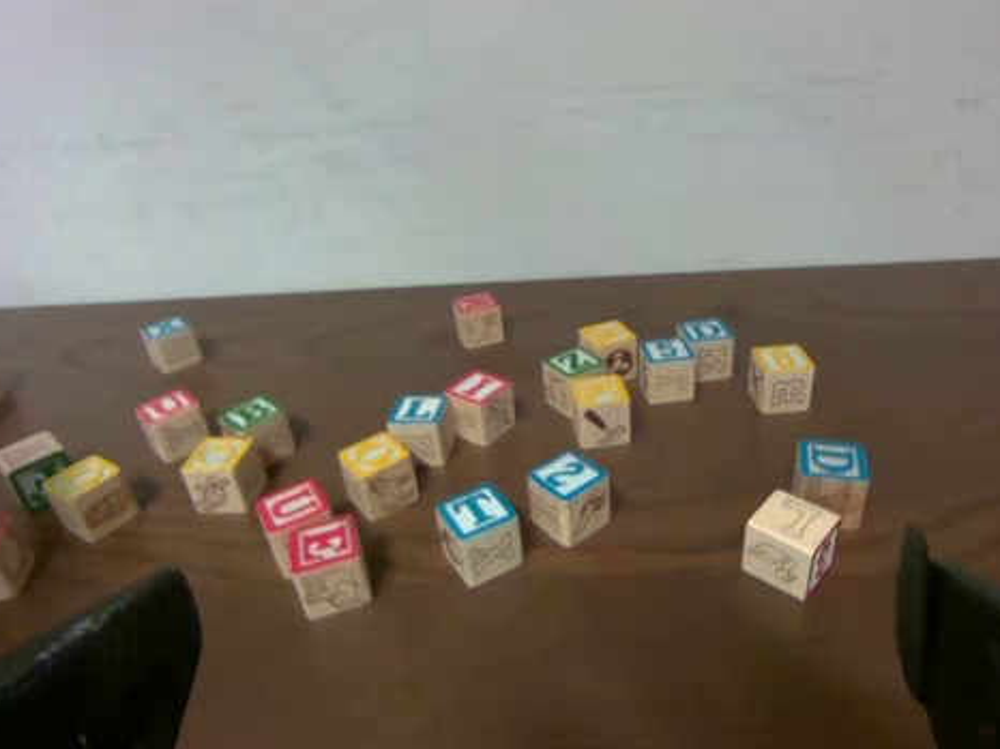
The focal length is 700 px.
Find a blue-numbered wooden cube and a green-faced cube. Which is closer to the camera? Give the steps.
Blue-numbered wooden cube: at (833, 460), depth ≈ 33.5 cm
Green-faced cube: at (256, 421), depth ≈ 40.4 cm
Comparison: 33.5 < 40.4
Answer: blue-numbered wooden cube
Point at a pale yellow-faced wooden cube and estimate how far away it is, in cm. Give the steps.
Location: (374, 460)
Edge pixels: (362, 440), (396, 509)
Span in the image = √((396 - 362)² + (509 - 440)²) = 77 px
True span ≈ 4.1 cm
Depth = focal length · true span / span in the image = 700 · 4.1 / 77 = 37.3 cm
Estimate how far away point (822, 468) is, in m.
0.329
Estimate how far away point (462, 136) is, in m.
0.565
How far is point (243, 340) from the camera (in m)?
0.565
